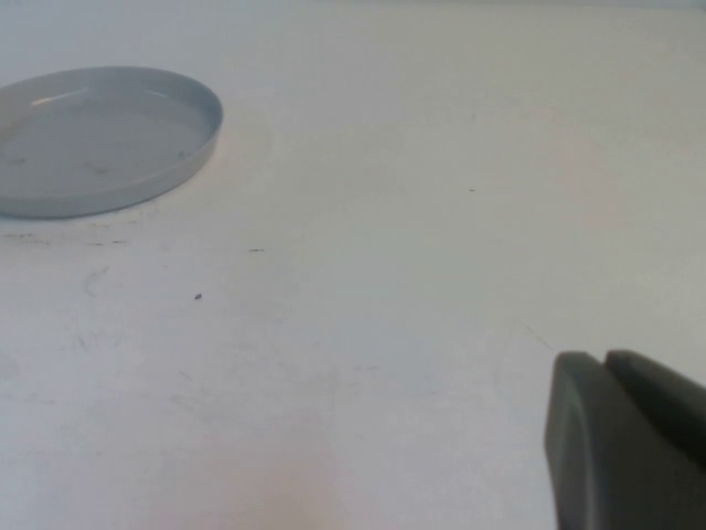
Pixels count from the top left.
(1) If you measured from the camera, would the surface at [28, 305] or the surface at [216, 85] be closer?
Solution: surface at [28, 305]
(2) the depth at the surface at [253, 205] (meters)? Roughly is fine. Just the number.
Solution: 0.41
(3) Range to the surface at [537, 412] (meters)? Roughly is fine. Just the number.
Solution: 0.29
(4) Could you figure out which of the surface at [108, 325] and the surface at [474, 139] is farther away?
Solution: surface at [474, 139]
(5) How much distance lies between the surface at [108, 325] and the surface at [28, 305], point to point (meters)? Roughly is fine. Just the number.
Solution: 0.04
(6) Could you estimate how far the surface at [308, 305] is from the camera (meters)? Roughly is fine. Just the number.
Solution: 0.34
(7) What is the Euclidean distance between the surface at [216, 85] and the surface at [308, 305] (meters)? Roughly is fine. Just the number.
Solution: 0.27
